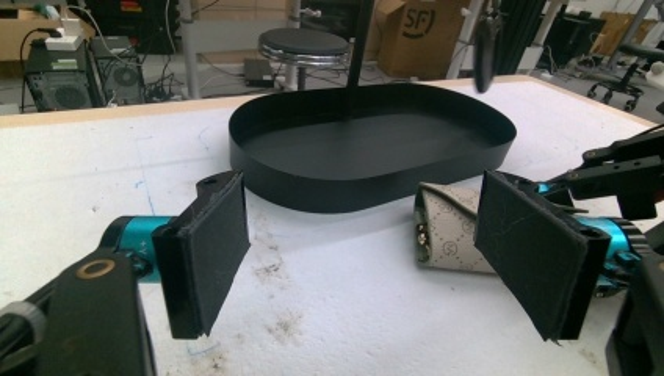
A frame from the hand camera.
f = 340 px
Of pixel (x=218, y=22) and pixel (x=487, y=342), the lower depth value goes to pixel (x=487, y=342).
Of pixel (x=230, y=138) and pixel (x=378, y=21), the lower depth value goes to pixel (x=230, y=138).
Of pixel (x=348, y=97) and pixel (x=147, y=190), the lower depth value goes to pixel (x=147, y=190).
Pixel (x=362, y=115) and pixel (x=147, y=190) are 24.2 cm apart.
